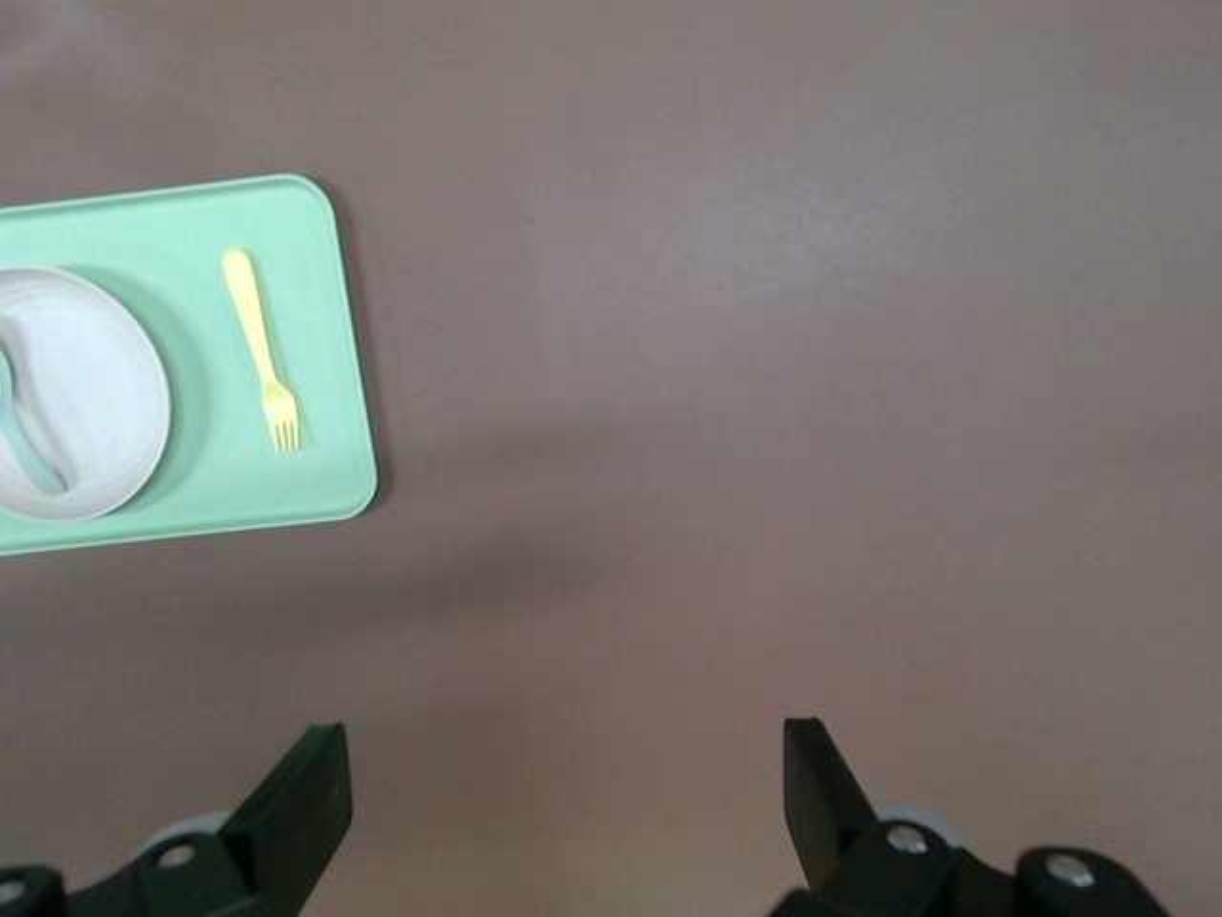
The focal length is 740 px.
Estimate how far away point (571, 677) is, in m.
0.619
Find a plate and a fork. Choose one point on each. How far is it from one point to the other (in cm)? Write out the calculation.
Plate: pixel (98, 392), depth ≈ 58.0 cm
Fork: pixel (260, 348), depth ≈ 57.2 cm
Offset in the image plane ≈ 13.8 cm
Depth offset = 58.0 - 57.2 = 0.8 cm
Straight-line distance = √(offset in the image plane² + depth offset²) = √(13.8² + 0.8²) = 13.8 cm
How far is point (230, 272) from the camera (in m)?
0.562
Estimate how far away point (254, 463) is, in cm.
59.0
